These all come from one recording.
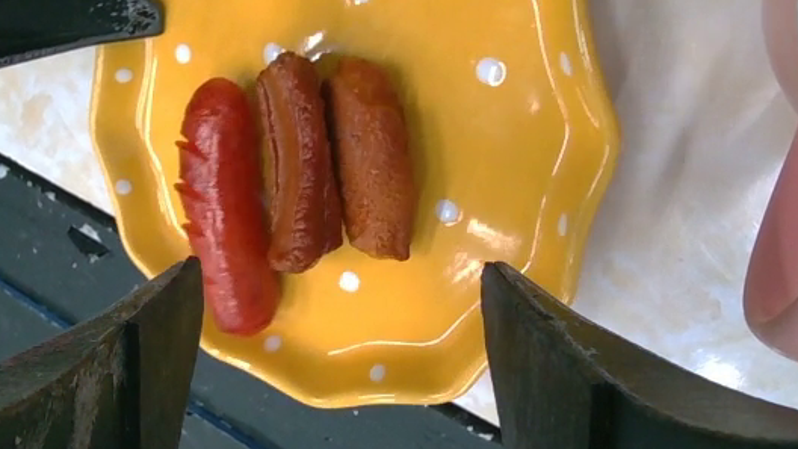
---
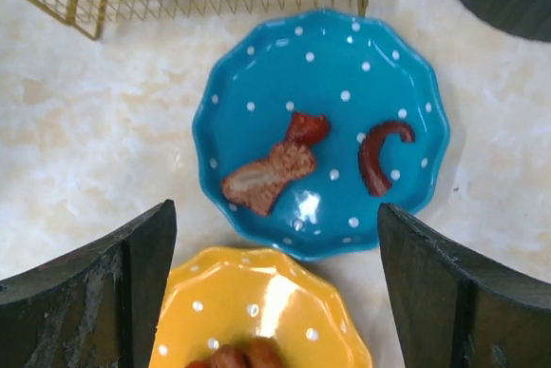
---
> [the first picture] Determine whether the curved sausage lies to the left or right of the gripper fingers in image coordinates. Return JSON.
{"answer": "left"}
